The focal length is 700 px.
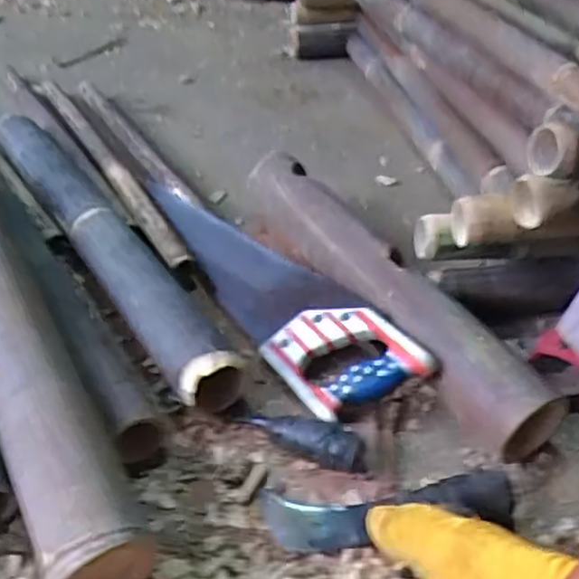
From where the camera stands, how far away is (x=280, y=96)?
48.76 inches

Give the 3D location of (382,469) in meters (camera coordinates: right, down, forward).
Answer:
(0.081, 0.157, 0.603)

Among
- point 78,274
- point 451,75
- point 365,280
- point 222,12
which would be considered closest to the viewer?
point 365,280

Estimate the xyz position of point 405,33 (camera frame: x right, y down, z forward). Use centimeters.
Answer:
(18.7, -41.0, 112.7)

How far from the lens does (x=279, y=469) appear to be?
1.991ft

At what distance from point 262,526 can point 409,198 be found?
573 millimetres

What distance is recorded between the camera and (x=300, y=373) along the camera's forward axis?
2.225 ft

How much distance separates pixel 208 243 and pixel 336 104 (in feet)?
1.71

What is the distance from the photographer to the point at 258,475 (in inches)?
23.56

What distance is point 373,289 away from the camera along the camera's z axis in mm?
719

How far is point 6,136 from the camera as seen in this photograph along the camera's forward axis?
1015 mm

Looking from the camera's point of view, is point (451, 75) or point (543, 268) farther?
point (451, 75)

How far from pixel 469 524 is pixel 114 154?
77.5 centimetres

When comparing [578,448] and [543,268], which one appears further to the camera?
[543,268]

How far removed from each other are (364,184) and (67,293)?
470 millimetres

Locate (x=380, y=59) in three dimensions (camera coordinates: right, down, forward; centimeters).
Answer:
(17.5, -44.3, 135.0)

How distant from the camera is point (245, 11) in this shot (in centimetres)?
185.7

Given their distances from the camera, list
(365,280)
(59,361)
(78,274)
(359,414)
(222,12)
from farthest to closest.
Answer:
(222,12)
(78,274)
(365,280)
(359,414)
(59,361)

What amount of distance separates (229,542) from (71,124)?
78.3cm

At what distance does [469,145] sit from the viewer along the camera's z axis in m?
0.92

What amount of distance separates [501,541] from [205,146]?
837mm

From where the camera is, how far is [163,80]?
1353mm

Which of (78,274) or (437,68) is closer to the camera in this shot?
(78,274)
